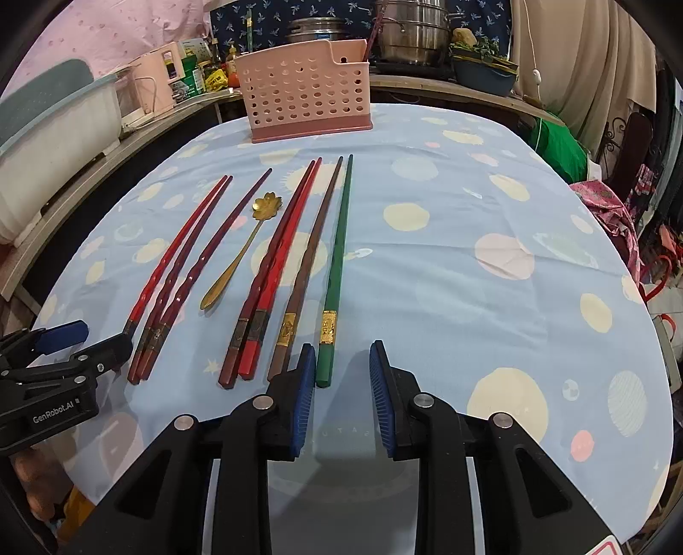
What's the camera's distance to pixel (441, 185) in mm?
It's roughly 217 mm from the lens.
What's the camera's distance to pixel (164, 255) in mm?
It's roughly 189 mm from the lens.
What's the camera's distance to pixel (255, 220) in mm?
It's roughly 206 mm from the lens.
What's the camera's distance to pixel (189, 365) in mm?
It's roughly 128 mm from the lens.
What's the camera's distance to pixel (179, 396) in mm?
It's roughly 116 mm from the lens.
What's the camera's distance to pixel (184, 243) in mm?
It's roughly 199 mm from the lens.
How far away does pixel (529, 230) sit from the point where this was shot in mm?
Its depth is about 176 mm.
If you measured straight from pixel (529, 230) to pixel (441, 185) with a ruler, what would you get in mm?
Close to 90 mm.
